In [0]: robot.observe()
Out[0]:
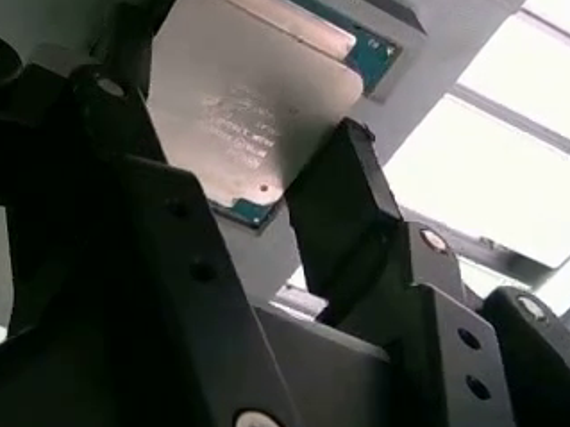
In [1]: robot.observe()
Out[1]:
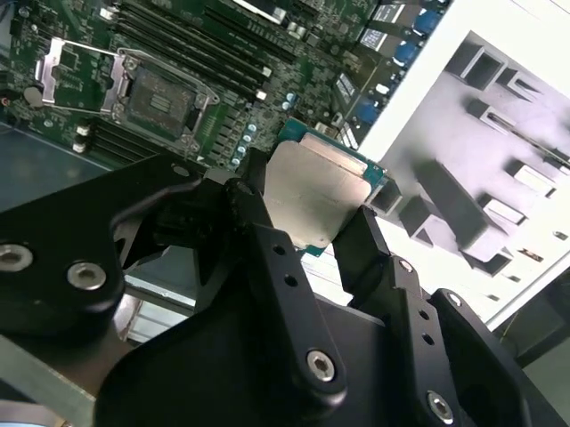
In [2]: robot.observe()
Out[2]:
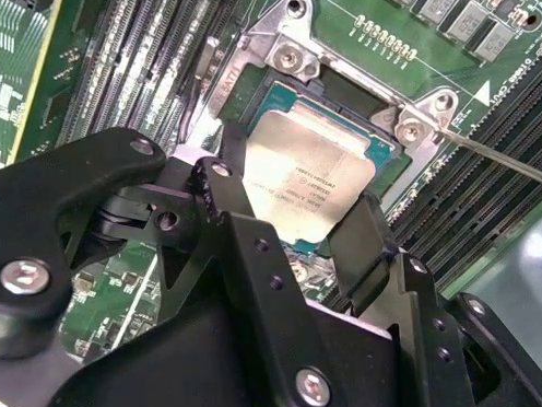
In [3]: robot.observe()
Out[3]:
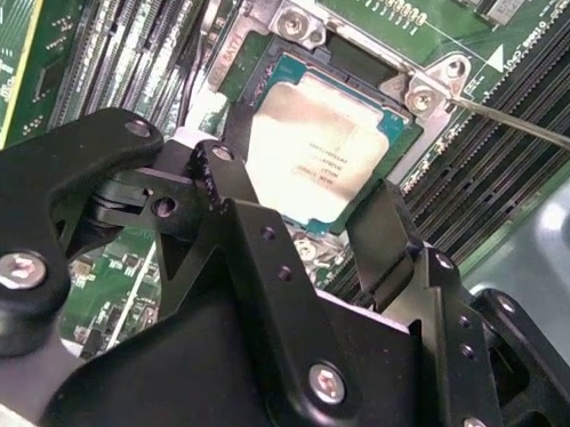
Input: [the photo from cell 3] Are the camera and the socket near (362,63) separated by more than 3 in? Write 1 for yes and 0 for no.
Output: 1
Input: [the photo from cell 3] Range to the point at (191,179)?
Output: From where the picture was taken, the point at (191,179) is about 4.3 in away.
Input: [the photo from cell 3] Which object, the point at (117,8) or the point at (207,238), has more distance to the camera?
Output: Of the point at (117,8) and the point at (207,238), the one sitting further away is the point at (117,8).
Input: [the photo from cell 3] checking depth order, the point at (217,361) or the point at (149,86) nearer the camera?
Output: Measured from the camera, the closer of the point at (217,361) and the point at (149,86) is the point at (217,361).
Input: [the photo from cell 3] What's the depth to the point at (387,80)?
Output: The depth at the point at (387,80) is 5.5 in.
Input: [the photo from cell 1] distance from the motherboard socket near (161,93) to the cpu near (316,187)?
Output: The Euclidean distance from the motherboard socket near (161,93) to the cpu near (316,187) measures 10.5 in.
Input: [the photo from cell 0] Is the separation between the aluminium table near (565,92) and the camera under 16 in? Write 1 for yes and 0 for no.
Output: 1
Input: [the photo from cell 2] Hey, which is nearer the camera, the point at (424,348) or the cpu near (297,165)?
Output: Of the point at (424,348) and the cpu near (297,165), the lower depth value goes to the point at (424,348).
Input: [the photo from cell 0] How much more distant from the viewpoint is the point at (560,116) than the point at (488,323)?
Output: Subtracting the depth of the point at (488,323) from that of the point at (560,116) gives 2.9 in.
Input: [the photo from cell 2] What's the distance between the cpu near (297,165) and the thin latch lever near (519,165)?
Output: The thin latch lever near (519,165) lies at a distance from the cpu near (297,165) of about 3.0 in.
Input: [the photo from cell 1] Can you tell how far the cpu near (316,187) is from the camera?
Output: From the lens, the cpu near (316,187) is about 5.5 in away.
